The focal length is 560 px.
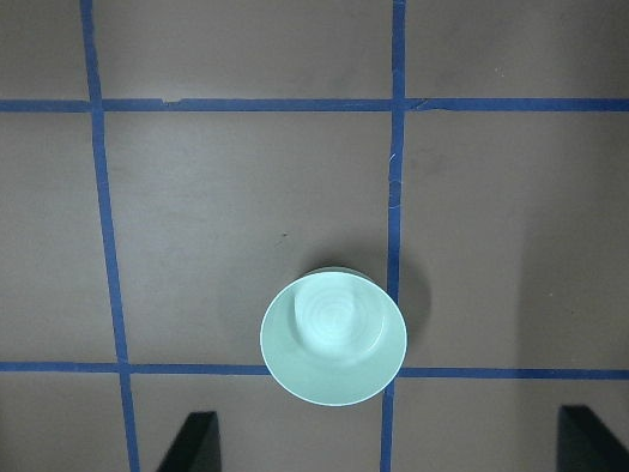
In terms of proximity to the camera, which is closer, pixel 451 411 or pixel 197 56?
pixel 197 56

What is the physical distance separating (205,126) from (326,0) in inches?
5.41

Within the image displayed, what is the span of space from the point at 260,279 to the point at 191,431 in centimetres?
35.4

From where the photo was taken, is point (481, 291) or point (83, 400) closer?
point (481, 291)

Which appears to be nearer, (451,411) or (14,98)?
(14,98)

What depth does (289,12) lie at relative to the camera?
1.392 feet

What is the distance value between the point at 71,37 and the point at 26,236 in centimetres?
17.4

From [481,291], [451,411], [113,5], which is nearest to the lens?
[113,5]

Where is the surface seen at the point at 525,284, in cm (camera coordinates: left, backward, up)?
(-18.1, -47.2, -4.2)

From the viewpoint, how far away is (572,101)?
426 millimetres

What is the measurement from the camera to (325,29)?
1.397 feet

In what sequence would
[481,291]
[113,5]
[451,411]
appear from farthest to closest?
[451,411] > [481,291] > [113,5]

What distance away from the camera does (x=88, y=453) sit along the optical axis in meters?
0.555

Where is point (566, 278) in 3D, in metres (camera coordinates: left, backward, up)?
(-0.215, -0.468, -0.037)

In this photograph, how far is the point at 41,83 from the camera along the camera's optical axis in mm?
456

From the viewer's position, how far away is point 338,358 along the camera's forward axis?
502 mm

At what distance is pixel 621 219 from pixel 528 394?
17.7 cm

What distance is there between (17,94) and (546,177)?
0.435m

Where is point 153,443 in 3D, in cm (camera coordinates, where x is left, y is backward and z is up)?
(15.3, -54.7, -19.9)

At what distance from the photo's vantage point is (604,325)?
47.7cm

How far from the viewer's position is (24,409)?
0.546 m

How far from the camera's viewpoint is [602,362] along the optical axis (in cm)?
48.8

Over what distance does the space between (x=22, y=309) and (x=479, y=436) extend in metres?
0.433
